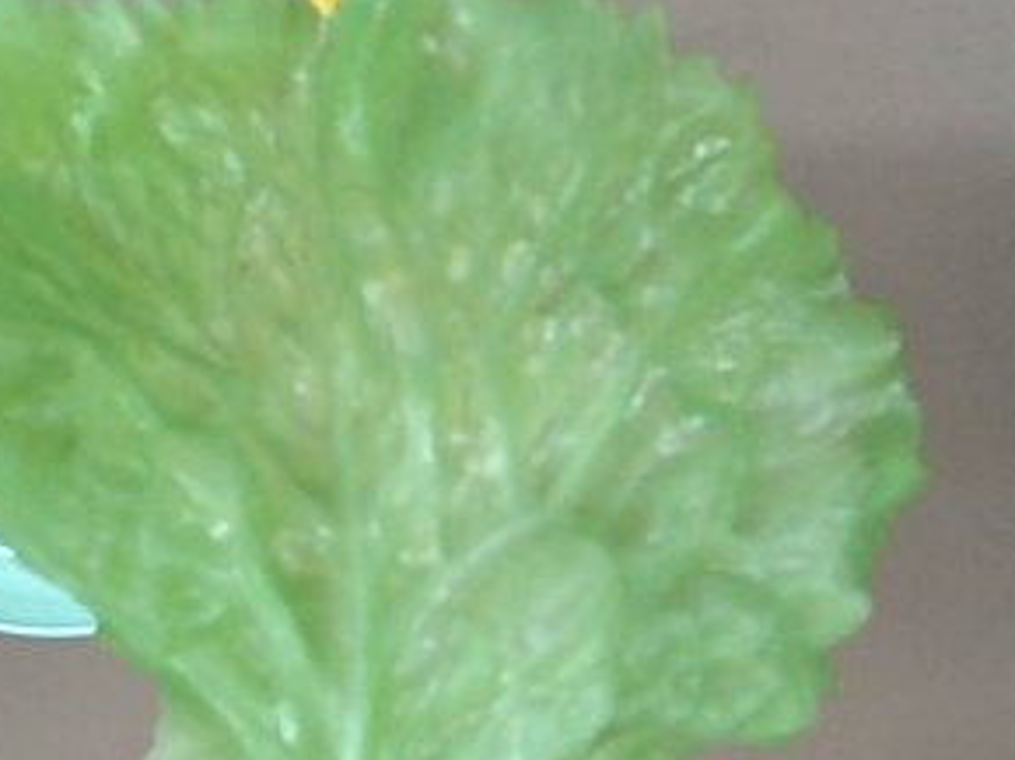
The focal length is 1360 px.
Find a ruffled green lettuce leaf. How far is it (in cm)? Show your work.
Position in the image: (351, 474)
Endpoints: (75, 595), (706, 62)
Apparent span = √((706 − 75)² + (595 − 62)²) = 826 px
Actual span ≈ 8.7 cm
Depth = focal length × actual span ÷ apparent span = 1360 × 8.7 ÷ 826 = 14.3 cm
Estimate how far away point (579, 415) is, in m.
0.142
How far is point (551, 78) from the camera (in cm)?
14.4
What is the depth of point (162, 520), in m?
0.134
